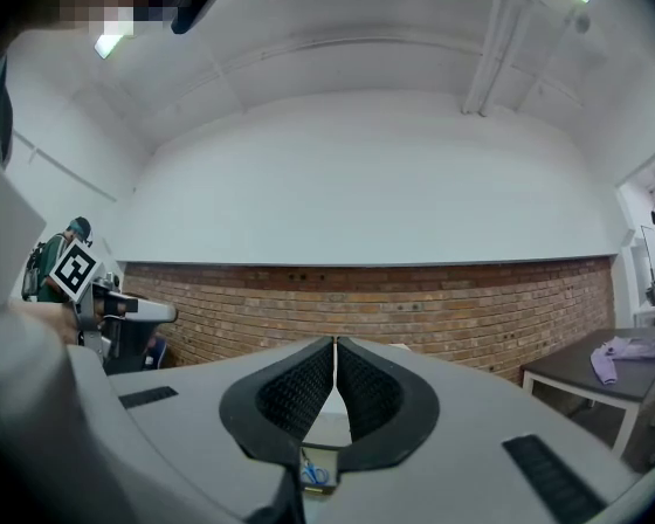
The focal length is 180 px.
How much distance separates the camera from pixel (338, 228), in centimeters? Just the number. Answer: 98.9
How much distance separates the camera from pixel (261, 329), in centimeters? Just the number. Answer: 108.7
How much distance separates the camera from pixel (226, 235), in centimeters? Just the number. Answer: 112.1
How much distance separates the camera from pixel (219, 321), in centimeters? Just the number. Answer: 115.5
